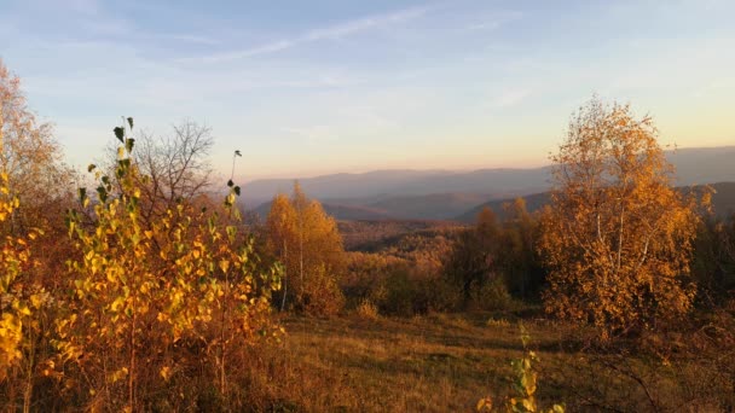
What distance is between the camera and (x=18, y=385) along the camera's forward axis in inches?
243

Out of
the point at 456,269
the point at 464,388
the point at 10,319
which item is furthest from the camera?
the point at 456,269

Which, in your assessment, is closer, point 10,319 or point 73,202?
point 10,319

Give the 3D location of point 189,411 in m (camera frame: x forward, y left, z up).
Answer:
(6.03, 2.64, -3.04)

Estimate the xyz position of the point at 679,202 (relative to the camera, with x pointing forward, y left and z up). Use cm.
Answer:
(1786, -1373, 19)

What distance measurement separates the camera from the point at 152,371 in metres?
6.67

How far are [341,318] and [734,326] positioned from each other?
20.4 meters

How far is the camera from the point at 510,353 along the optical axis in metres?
15.6

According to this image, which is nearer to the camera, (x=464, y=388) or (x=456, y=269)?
(x=464, y=388)

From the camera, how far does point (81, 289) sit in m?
5.04

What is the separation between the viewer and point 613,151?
59.5 feet

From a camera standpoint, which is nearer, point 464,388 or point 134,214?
point 134,214

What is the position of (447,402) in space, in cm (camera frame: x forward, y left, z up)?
(827, -164, -400)

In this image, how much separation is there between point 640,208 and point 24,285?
21.1 meters

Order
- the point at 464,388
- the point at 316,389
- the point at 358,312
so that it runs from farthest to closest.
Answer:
the point at 358,312 > the point at 464,388 > the point at 316,389

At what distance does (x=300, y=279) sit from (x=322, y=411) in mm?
23623

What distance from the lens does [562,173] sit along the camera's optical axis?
1911 centimetres

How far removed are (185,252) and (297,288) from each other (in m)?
24.0

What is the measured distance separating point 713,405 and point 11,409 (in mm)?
9925

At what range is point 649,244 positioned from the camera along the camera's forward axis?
19.2 metres

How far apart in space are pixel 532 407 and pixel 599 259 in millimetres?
17309

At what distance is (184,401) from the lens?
633 centimetres

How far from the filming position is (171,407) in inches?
236
